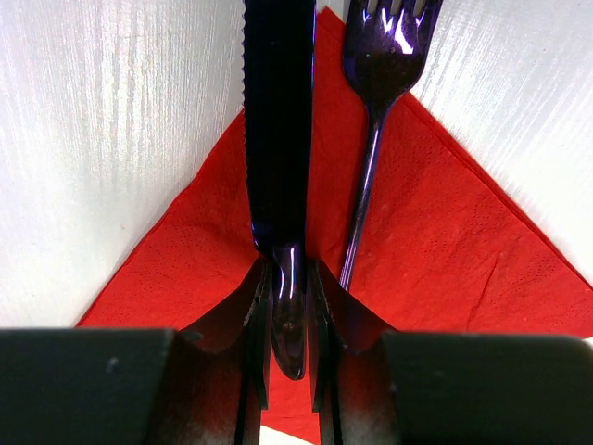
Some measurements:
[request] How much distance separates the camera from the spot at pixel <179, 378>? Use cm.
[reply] About 3.7 centimetres.
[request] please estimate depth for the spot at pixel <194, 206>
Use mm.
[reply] About 134 millimetres.
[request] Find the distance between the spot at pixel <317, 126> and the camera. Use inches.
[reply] About 4.5 inches.
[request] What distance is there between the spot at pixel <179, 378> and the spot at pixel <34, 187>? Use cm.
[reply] About 12.7 centimetres.
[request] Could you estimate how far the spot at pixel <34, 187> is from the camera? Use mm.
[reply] About 129 millimetres.
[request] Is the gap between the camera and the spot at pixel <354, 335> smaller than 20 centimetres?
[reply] Yes.
